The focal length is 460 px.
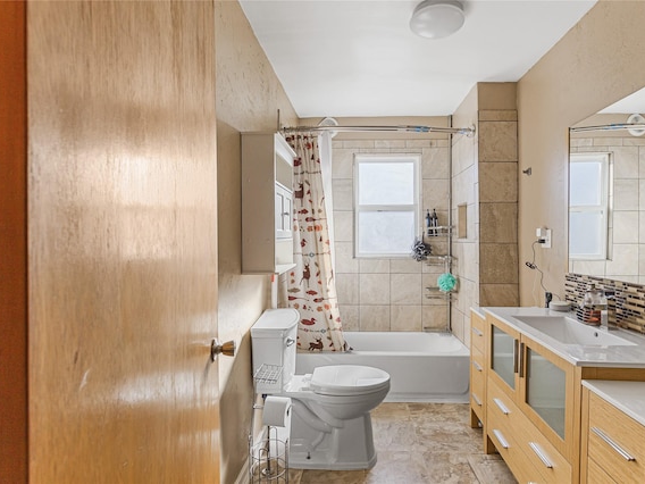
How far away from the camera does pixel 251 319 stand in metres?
2.60

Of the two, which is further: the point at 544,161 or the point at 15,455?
the point at 544,161

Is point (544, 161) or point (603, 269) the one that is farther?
point (544, 161)

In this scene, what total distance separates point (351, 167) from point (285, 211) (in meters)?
1.83

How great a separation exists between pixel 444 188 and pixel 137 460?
402 centimetres

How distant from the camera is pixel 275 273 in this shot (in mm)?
2375

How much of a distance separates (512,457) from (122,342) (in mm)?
2110

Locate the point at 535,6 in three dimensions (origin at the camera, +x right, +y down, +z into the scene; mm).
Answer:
(1062, -1175, 2262)

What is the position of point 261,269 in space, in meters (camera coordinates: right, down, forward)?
(-0.31, 0.14, 2.37)

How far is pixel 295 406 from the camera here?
2.64 metres

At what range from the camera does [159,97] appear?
31.6 inches

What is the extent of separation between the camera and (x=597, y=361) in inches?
59.8

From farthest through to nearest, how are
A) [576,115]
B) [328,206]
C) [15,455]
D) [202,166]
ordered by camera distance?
1. [328,206]
2. [576,115]
3. [202,166]
4. [15,455]

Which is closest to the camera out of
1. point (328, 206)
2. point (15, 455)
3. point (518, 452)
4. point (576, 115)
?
point (15, 455)

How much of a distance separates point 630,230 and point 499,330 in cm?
80

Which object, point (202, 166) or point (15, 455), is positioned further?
point (202, 166)

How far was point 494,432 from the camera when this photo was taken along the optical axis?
245cm

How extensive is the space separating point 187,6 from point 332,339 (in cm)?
302

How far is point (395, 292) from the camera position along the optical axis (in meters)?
4.41

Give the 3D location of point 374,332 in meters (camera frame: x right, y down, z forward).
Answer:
(0.50, 0.87, 4.39)

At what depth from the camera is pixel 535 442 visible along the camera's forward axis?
6.21ft

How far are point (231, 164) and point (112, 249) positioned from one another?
1604mm

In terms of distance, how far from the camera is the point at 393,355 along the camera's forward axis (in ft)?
11.8
